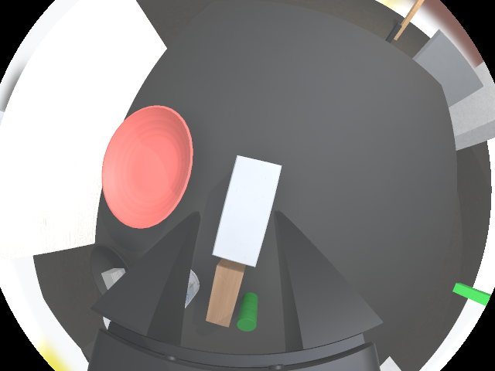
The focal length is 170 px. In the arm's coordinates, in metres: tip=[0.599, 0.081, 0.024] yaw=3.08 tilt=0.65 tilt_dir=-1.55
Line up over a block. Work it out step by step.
Block: pixel (247, 210)
Going straight down, the gripper lands at: (245, 209)
Gap right in the image ≈ 0.001 m
Gap up in the image ≈ -0.002 m
Image right, in the arm's axes = (cos(yaw), sin(yaw)) = (cos(3.08), sin(3.08)) = (-0.998, 0.062)
Image up, in the arm's axes = (-sin(yaw), cos(yaw)) = (-0.062, -0.998)
Move = gap right × image right + gap up × image up = 0.001 × (-0.998, 0.062) + (-0.002) × (-0.062, -0.998) = (-0.001, 0.002) m
Goal = tip + move = (0.599, 0.081) + (-0.001, 0.002) = (0.598, 0.083) m
Length of the move = √((-0.001)² + 0.002²) = 0.002 m
Lined up before the move (within 0.02 m)? 0.002 < 0.02, so yes
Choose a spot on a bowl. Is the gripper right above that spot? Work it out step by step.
Bowl: pixel (147, 166)
Going straight down, the gripper lands at: (245, 209)
Gap right in the image ≈ -0.148 m
Gap up in the image ≈ 0.058 m
Image right, in the arm's axes = (cos(yaw), sin(yaw)) = (cos(3.08), sin(3.08)) = (-0.998, 0.062)
Image up, in the arm's axes = (-sin(yaw), cos(yaw)) = (-0.062, -0.998)
Move = gap right × image right + gap up × image up = -0.148 × (-0.998, 0.062) + 0.058 × (-0.062, -0.998) = (0.144, -0.067) m
Goal = tip + move = (0.599, 0.081) + (0.144, -0.067) = (0.743, 0.014) m
Length of the move = √(0.144² + (-0.067)²) = 0.159 m
Lined up (within 0.02 m)? 0.159 ≥ 0.02, so no
